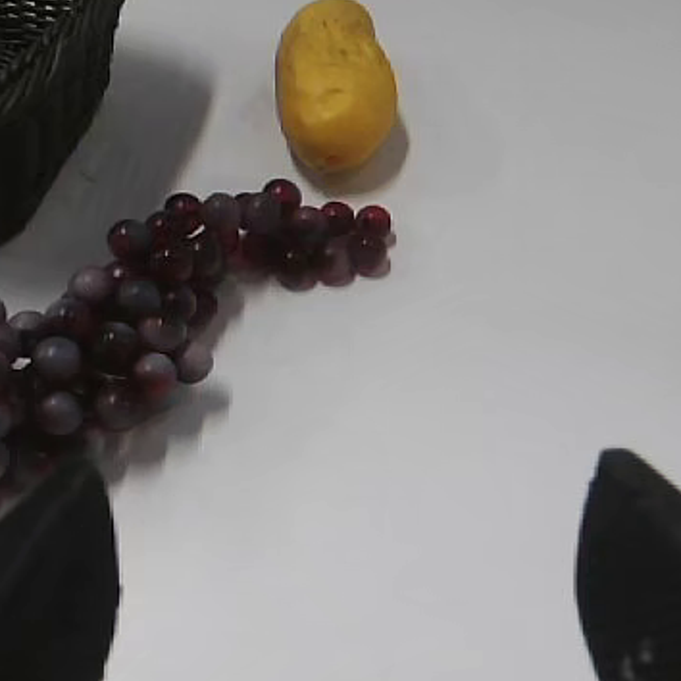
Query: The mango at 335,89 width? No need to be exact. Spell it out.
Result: Six centimetres
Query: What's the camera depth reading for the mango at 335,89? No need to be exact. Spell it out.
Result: Forty-six centimetres
